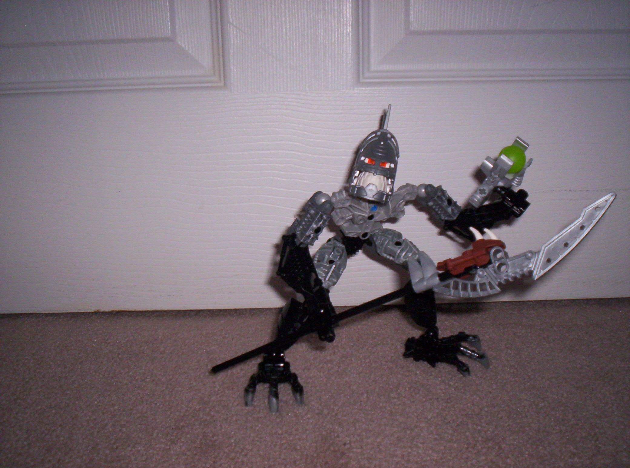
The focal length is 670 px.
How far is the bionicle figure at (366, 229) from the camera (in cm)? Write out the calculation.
Endpoints: (521, 138), (297, 402)
Actual size: about 21.8 cm
Apparent size = sqrt((521 - 297)^2 + (402 - 138)^2) = 346 px
Depth = focal length * actual size / apparent size = 670 * 21.8 / 346 = 42.2 cm
